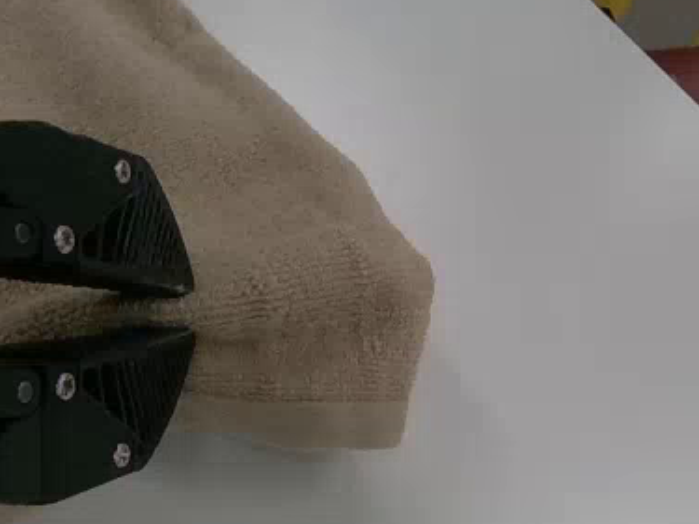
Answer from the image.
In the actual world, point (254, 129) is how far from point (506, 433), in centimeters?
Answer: 14.8 cm
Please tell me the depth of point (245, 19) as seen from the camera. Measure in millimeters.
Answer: 391 mm
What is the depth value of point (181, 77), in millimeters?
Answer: 299 mm
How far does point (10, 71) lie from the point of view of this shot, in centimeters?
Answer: 28.0 cm
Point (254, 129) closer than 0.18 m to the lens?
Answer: nope
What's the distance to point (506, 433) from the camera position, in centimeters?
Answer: 27.2 cm
